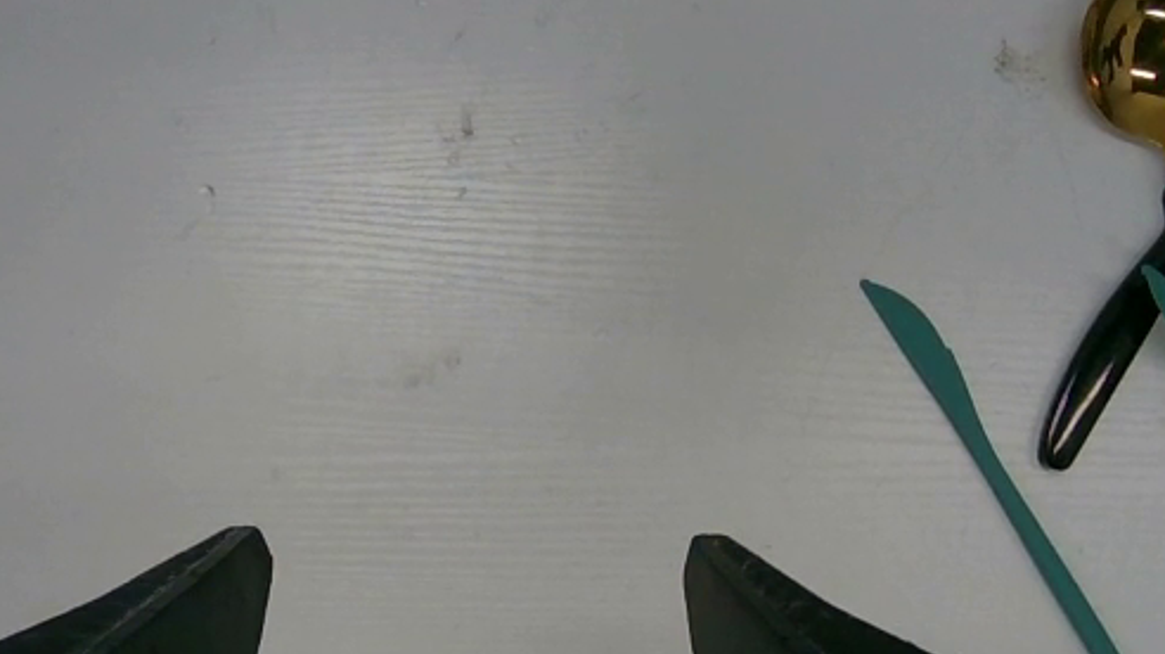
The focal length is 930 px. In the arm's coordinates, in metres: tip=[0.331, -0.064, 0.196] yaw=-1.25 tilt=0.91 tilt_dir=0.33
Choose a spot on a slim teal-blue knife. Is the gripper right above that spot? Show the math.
Slim teal-blue knife: at (1005, 498)
Where the gripper would land: (503, 509)
Error right in the picture ~ 0.176 m
Error up in the picture ~ 0.005 m
Picture right, in the arm's axes = (cos(yaw), sin(yaw)) = (cos(-1.25), sin(-1.25)) = (0.315, -0.949)
Picture up, in the arm's axes = (-sin(yaw), cos(yaw)) = (0.949, 0.315)
Move = error right * picture right + error up * picture up = 0.176 * (0.315, -0.949) + 0.005 * (0.949, 0.315) = (0.060, -0.165) m
Goal = tip + move = (0.331, -0.064) + (0.060, -0.165) = (0.391, -0.229) m
Length of the move = sqrt(0.060**2 + (-0.165)**2) = 0.176 m
Lined up (within 0.02 m)? 0.176 >= 0.02, so no
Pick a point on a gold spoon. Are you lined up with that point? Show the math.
Gold spoon: at (1142, 41)
Where the gripper would land: (503, 509)
Error right in the picture ~ 0.208 m
Error up in the picture ~ 0.154 m
Picture right, in the arm's axes = (cos(yaw), sin(yaw)) = (cos(-1.25), sin(-1.25)) = (0.315, -0.949)
Picture up, in the arm's axes = (-sin(yaw), cos(yaw)) = (0.949, 0.315)
Move = error right * picture right + error up * picture up = 0.208 * (0.315, -0.949) + 0.154 * (0.949, 0.315) = (0.212, -0.149) m
Goal = tip + move = (0.331, -0.064) + (0.212, -0.149) = (0.543, -0.213) m
Length of the move = sqrt(0.212**2 + (-0.149)**2) = 0.259 m
Lined up (within 0.02 m)? 0.259 >= 0.02, so no
